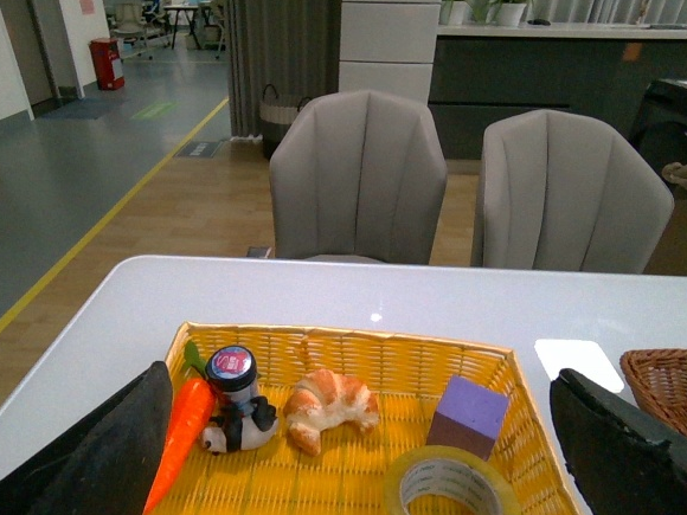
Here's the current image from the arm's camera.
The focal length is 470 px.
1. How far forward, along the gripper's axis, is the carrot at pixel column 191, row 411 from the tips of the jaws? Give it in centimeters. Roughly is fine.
around 25 cm
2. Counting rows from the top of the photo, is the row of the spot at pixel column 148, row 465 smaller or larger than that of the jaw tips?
larger
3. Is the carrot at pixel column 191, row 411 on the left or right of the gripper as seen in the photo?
left
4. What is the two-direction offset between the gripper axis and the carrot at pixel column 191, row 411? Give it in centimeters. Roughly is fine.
left 12 cm / down 26 cm
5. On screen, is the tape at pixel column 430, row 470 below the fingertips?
yes
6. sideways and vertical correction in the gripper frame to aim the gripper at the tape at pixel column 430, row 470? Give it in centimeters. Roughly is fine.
right 10 cm / down 28 cm
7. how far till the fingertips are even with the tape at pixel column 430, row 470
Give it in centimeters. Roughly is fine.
around 20 cm
